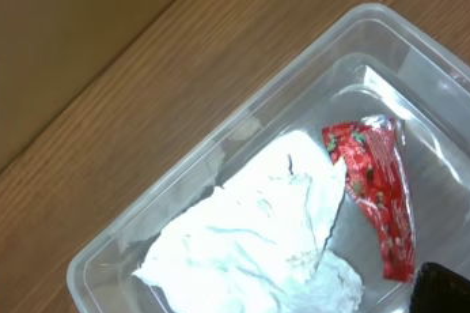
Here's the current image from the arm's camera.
(1) How far is the red wrapper located at (363, 140) from where the fingertips are?
Solution: about 30.8 cm
